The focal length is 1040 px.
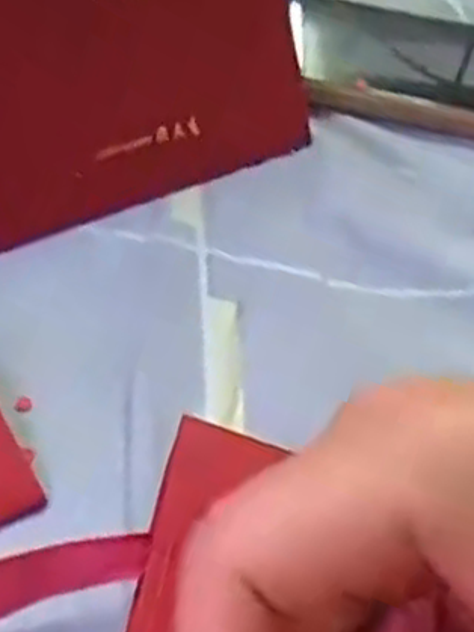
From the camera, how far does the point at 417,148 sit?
1.381ft

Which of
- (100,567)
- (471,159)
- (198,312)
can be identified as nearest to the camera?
(100,567)

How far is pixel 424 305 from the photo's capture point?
1.175ft

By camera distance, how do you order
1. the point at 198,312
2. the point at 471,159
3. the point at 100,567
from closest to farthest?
the point at 100,567 → the point at 198,312 → the point at 471,159

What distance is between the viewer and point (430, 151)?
1.376 feet

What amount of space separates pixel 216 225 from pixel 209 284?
25 millimetres

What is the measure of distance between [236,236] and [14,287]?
8.1 centimetres

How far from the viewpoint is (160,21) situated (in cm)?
37.2

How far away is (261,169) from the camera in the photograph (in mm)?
403

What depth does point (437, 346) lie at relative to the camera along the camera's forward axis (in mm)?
355

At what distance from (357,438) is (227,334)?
16.8 centimetres

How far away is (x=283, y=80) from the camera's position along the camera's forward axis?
15.77 inches

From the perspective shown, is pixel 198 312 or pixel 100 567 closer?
pixel 100 567

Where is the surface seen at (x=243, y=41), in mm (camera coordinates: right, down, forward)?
(2, -102, 387)

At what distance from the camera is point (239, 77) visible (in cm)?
39.3

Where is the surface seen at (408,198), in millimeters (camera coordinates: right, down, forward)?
(64, -44, 398)

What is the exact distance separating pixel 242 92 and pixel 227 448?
0.174 meters

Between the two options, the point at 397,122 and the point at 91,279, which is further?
the point at 397,122

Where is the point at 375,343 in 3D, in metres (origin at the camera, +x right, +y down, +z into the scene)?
(0.046, 0.009, 0.357)

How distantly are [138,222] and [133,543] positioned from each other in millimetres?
153

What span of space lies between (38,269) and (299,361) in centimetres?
9.6

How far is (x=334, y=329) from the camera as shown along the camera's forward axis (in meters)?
0.359
